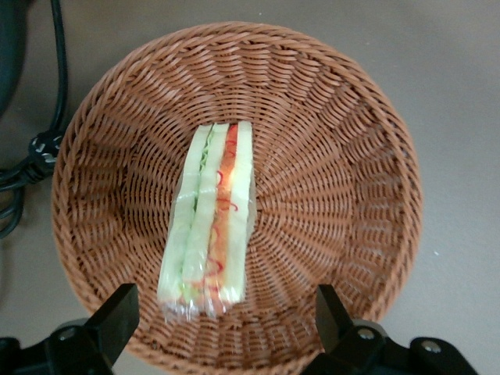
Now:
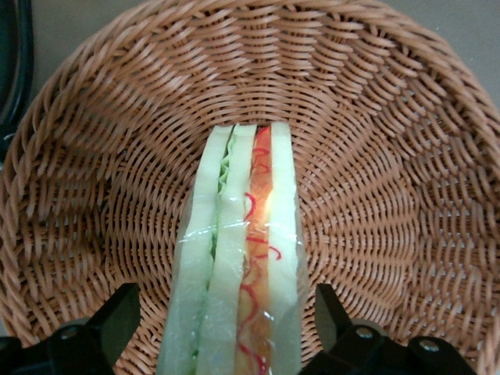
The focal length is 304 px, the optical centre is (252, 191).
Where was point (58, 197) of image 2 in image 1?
[92, 179]
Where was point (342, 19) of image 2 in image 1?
[283, 48]
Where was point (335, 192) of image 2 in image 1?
[289, 170]
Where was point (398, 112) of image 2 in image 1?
[332, 110]
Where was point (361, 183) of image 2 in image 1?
[308, 163]
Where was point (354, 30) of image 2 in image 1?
[292, 55]
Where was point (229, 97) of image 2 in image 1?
[210, 103]
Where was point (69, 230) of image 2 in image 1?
[100, 202]
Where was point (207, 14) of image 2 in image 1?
[189, 49]
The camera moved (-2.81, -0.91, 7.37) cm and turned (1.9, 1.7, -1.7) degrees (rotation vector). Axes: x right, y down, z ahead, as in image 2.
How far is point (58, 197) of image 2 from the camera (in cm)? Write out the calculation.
In image 1: (92, 179)
Lens distortion: small
With the camera's turn undone = (92, 179) rotated by (-1.9, -1.7, 1.7) degrees = (81, 184)
Parallax in x = 81 - 58 = 23 px
Pixels from centre = 81 - 252 = -171 px
Depth = (focal length * move right - pixels from centre * move ahead) / parallax = (304 * (-2.81) - (-171) * 7.37) / 23 = (-854.24 - (-1260.27)) / 23 = 406.03 / 23 = 17.7 cm
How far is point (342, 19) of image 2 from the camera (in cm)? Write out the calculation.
In image 1: (283, 48)
Lens distortion: small
With the camera's turn undone = (283, 48) rotated by (-1.9, -1.7, 1.7) degrees = (278, 61)
Parallax in x = 278 - 342 = -64 px
Pixels from centre = 278 - 252 = 26 px
Depth = (focal length * move right - pixels from centre * move ahead) / parallax = (304 * (-2.81) - 26 * 7.37) / (-64) = (-854.24 - 191.62) / (-64) = -1045.86 / (-64) = 16.3 cm
